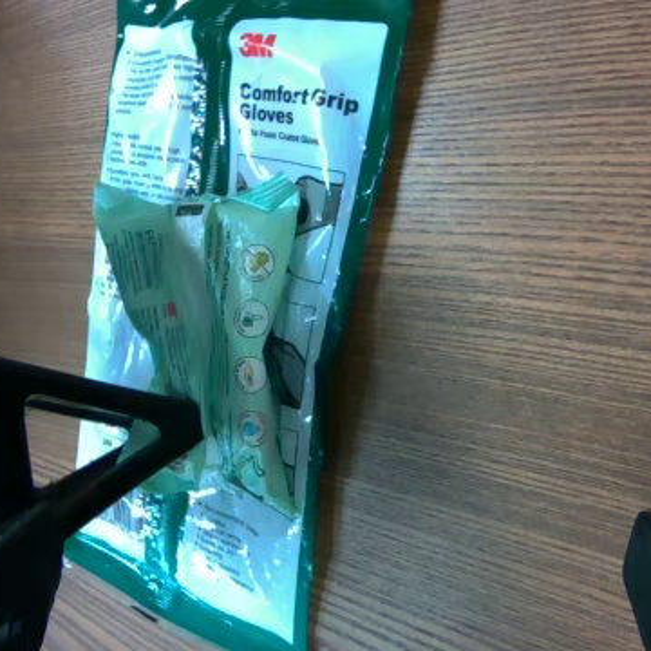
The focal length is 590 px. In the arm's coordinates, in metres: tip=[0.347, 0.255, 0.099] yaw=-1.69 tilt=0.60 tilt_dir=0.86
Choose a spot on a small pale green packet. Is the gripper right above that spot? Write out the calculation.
Small pale green packet: at (201, 250)
Going straight down, the gripper lands at: (512, 401)
Gap right in the picture ~ -0.098 m
Gap up in the picture ~ 0.049 m
Picture right, in the arm's axes = (cos(yaw), sin(yaw)) = (cos(-1.69), sin(-1.69)) = (-0.119, -0.993)
Picture up, in the arm's axes = (-sin(yaw), cos(yaw)) = (0.993, -0.119)
Move = gap right * picture right + gap up * picture up = -0.098 * (-0.119, -0.993) + 0.049 * (0.993, -0.119) = (0.060, 0.091) m
New position = tip + move = (0.347, 0.255) + (0.060, 0.091) = (0.407, 0.346) m
Distance to move = sqrt(0.060**2 + 0.091**2) = 0.109 m
Lined up (within 0.02 m)? 0.109 >= 0.02, so no
